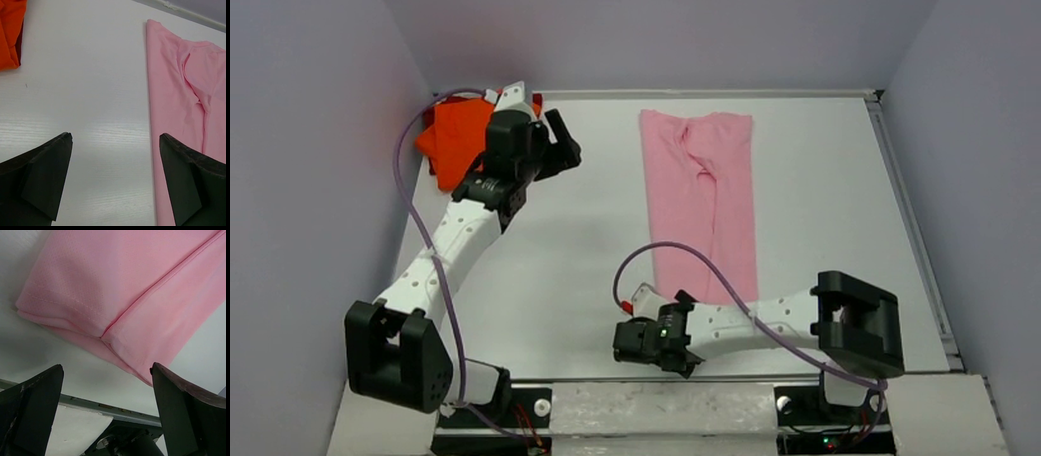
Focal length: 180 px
(1) How much lateral travel brings the tool tip in line with the dark red t-shirt located at (x=20, y=45)?
Solution: 17.4 centimeters to the left
(2) What forward distance along the approach axis separates the fingertips from the dark red t-shirt located at (x=20, y=45)?
Solution: roughly 21.5 centimeters
